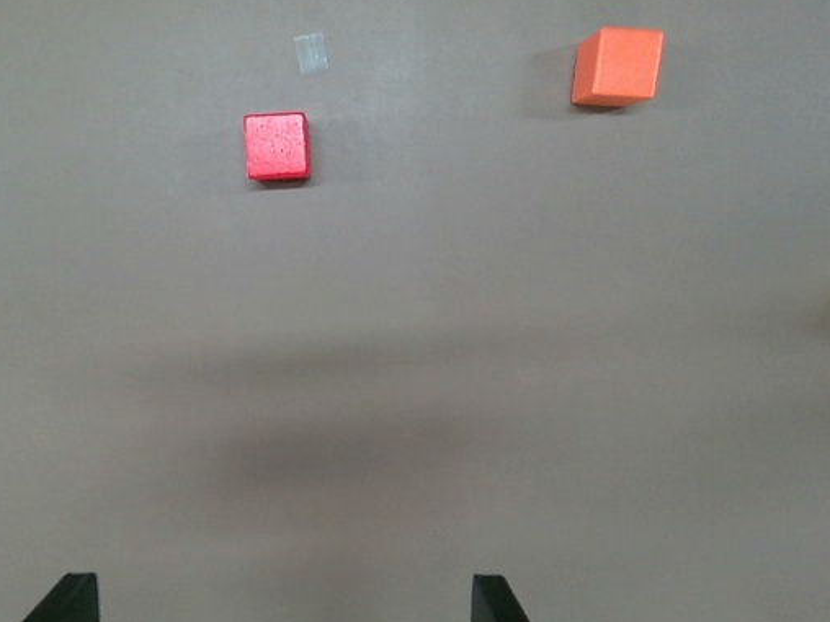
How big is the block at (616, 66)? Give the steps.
True size ~ 5.9 cm
Opposite edges: (577, 64), (657, 70)
Size in the image = sqrt((657 - 577)**2 + (70 - 64)**2) = 80 px
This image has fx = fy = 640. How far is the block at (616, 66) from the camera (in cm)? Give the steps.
Depth = focal length * true size / size in the image = 640 * 5.9 / 80 = 47.2 cm
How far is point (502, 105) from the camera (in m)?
0.533
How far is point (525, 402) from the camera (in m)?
0.598
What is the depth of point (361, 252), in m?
0.564
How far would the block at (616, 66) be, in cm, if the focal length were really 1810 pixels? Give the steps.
Depth = focal length * true size / size in the image = 1810 * 5.9 / 80 = 133.5 cm
